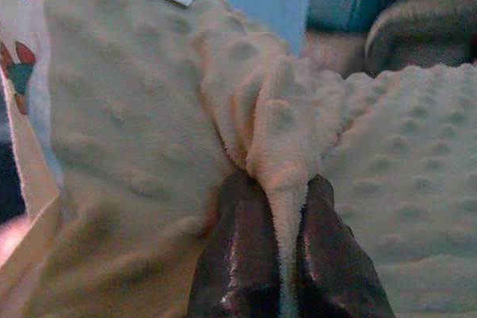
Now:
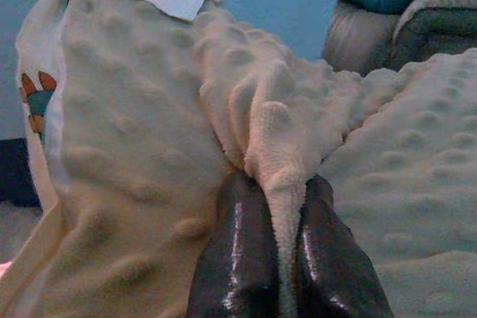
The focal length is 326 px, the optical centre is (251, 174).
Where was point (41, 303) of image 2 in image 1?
moved
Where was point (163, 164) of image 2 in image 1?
moved
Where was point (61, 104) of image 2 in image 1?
moved
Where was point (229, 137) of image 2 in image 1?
moved
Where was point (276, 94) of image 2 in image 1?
moved
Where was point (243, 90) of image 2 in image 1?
moved
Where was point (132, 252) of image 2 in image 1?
moved
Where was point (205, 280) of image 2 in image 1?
on the gripper
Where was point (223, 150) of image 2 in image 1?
moved
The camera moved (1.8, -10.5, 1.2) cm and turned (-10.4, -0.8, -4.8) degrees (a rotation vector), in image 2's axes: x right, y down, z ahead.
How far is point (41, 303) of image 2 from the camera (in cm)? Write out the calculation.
Match in image 1: it moved, so can't triangulate
Depth ≈ 7.0 cm
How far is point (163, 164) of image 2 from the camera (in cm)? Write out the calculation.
Match in image 1: it moved, so can't triangulate
Depth ≈ 9.8 cm
